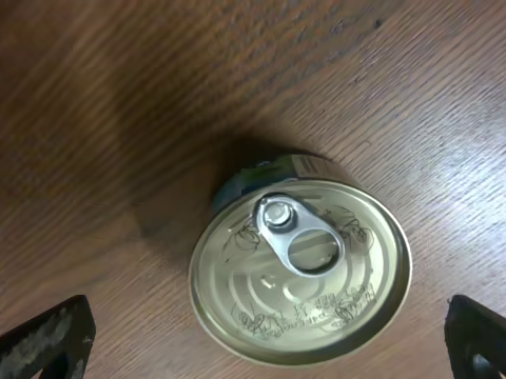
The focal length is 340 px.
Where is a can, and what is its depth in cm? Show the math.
Pixel: (299, 270)
Edge pixels: (224, 346), (363, 190)
Span in the image = sqrt((363 - 224)**2 + (346 - 190)**2) = 209 px
Actual span ~ 7.4 cm
Distance from the camera = focal length * actual span / span in the image = 340 * 7.4 / 209 = 12.0 cm
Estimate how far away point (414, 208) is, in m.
0.15
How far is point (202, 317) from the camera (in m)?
0.12
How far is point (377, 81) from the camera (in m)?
0.13
